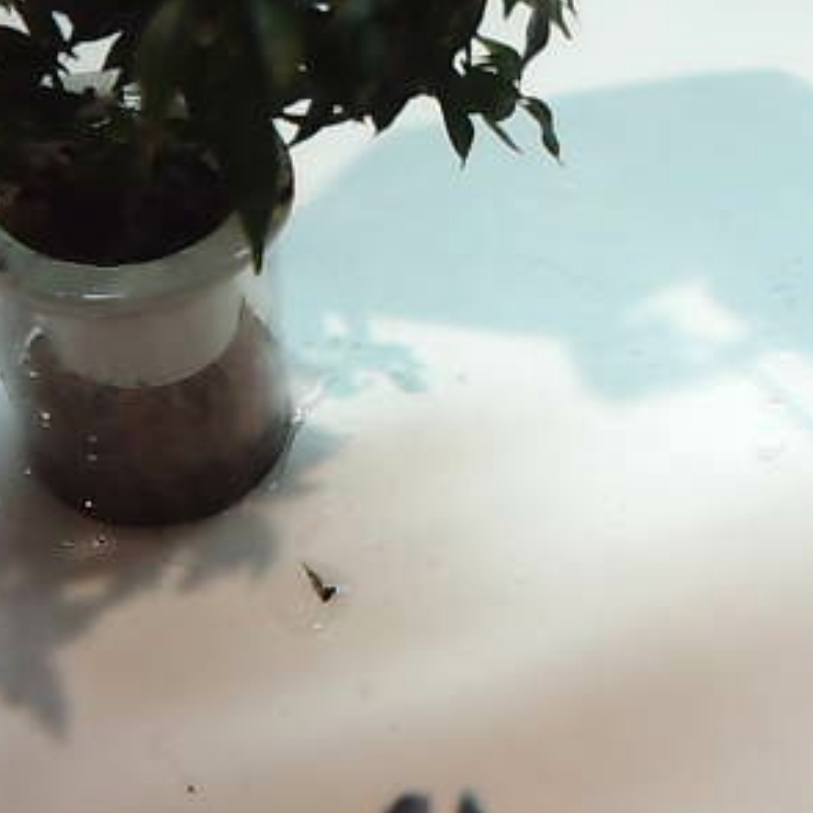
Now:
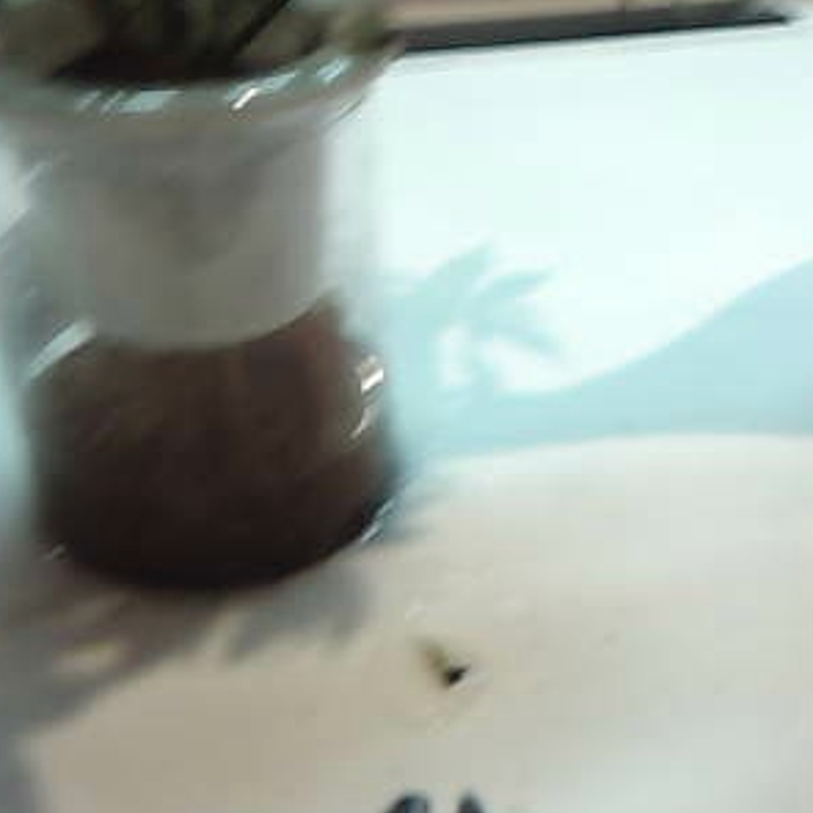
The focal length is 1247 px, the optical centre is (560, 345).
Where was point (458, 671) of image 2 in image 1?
[332, 589]
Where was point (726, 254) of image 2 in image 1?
[557, 201]
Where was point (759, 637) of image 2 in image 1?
[537, 564]
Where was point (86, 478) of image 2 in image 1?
[71, 460]
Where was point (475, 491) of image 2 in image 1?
[347, 442]
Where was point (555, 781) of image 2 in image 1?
[394, 671]
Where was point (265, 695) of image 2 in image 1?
[206, 609]
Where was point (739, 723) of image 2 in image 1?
[516, 629]
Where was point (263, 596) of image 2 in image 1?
[199, 531]
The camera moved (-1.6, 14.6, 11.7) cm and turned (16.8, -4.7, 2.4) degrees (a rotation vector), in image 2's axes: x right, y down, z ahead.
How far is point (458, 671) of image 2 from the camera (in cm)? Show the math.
Match in image 1: (332, 589)
Lens distortion: small
With the camera's turn undone = (332, 589) rotated by (-16.8, 4.7, -2.4) degrees = (437, 1007)
Parallax in y = 1007 − 671 = 336 px
Pixels from centre = 1007 − 345 = 662 px
Depth = (focal length × move down − pixels from centre × move ahead) / parallax = (1247 × 14.6 − 662 × 11.7) / 336 = (18206.2 − 7745.4) / 336 = 10460.8 / 336 = 31.1 cm
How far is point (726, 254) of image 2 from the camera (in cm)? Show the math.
Match in image 1: (557, 201)
Lens distortion: small
With the camera's turn undone = (557, 201) rotated by (-16.8, 4.7, -2.4) degrees = (662, 568)
Parallax in y = 568 − 254 = 314 px
Pixels from centre = 568 − 345 = 223 px
Depth = (focal length × move down − pixels from centre × move ahead) / parallax = (1247 × 14.6 − 223 × 11.7) / 314 = (18206.2 − 2609.1) / 314 = 15597.1 / 314 = 49.7 cm
